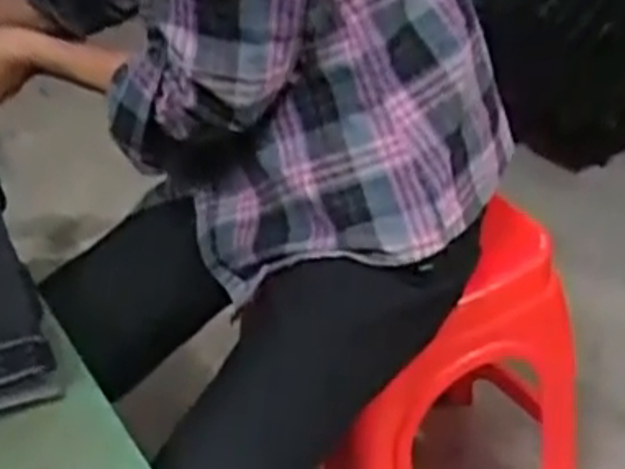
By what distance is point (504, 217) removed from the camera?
1023 millimetres

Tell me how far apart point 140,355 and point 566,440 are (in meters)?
0.543

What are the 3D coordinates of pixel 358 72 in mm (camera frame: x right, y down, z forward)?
(44, -154, 954)

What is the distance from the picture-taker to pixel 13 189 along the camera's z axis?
8.761ft

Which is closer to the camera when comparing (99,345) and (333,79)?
(333,79)

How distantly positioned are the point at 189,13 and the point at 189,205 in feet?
0.822

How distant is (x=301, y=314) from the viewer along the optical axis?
986 mm

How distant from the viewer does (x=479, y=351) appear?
110.1 centimetres

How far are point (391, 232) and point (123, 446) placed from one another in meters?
0.325

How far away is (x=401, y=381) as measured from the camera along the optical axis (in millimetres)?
1051

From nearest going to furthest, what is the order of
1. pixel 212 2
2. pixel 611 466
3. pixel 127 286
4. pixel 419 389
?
1. pixel 212 2
2. pixel 419 389
3. pixel 127 286
4. pixel 611 466

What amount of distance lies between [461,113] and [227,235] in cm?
27.1

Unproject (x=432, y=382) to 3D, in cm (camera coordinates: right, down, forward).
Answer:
(13.1, 16.3, 107.4)

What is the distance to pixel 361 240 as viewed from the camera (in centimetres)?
91.8

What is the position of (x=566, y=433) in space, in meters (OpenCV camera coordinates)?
(0.312, 0.244, 1.198)

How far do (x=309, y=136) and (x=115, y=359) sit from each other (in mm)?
460

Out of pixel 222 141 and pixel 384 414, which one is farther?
pixel 384 414

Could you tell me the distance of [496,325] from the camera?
1.099 meters

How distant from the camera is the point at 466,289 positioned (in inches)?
40.50

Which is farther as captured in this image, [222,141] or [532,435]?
[532,435]

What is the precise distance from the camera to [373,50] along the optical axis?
3.165ft

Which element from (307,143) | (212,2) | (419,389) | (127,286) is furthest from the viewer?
(127,286)

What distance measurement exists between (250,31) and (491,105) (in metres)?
0.295
